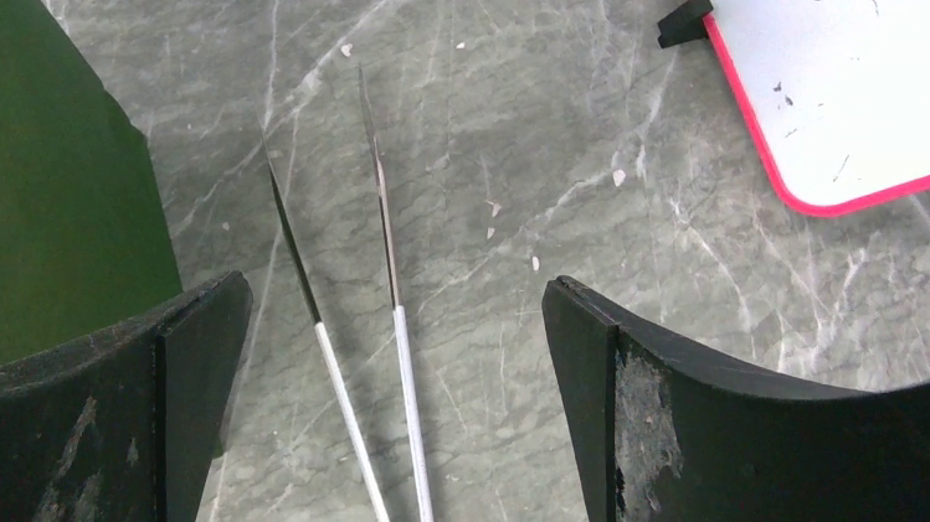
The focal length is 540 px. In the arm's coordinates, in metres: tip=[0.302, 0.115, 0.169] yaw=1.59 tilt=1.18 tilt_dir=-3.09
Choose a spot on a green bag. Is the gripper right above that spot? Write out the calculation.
Green bag: pixel (27, 256)
Going straight down, the gripper lands at: (425, 343)
Gap right in the picture: about -0.124 m
Gap up in the picture: about 0.014 m
Picture right, in the arm's axes = (cos(yaw), sin(yaw)) = (cos(1.59), sin(1.59)) = (-0.019, 1.000)
Picture up, in the arm's axes = (-sin(yaw), cos(yaw)) = (-1.000, -0.019)
Move = gap right * picture right + gap up * picture up = -0.124 * (-0.019, 1.000) + 0.014 * (-1.000, -0.019) = (-0.012, -0.124) m
Goal = tip + move = (0.302, 0.115) + (-0.012, -0.124) = (0.290, -0.009) m
Length of the move = sqrt((-0.012)^2 + (-0.124)^2) = 0.125 m
Lined up (within 0.02 m)? 0.125 >= 0.02, so no
